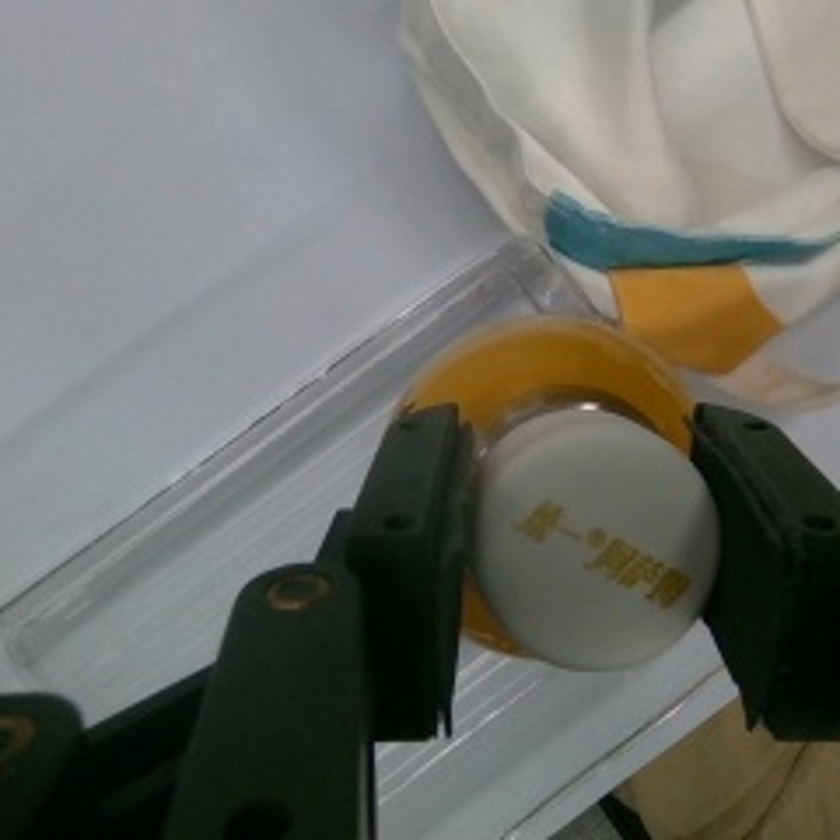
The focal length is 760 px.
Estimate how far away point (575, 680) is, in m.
0.328
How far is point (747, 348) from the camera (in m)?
0.264
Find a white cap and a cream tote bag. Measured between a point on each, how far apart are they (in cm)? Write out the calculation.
White cap: pixel (600, 533), depth ≈ 9.0 cm
Cream tote bag: pixel (736, 148), depth ≈ 31.4 cm
Gap across the image ≈ 15.2 cm
Depth gap = 31.4 - 9.0 = 22.4 cm
Straight-line distance = sqrt(gap across the image^2 + depth gap^2) = sqrt(15.2^2 + 22.4^2) = 27.1 cm
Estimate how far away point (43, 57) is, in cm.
28.4
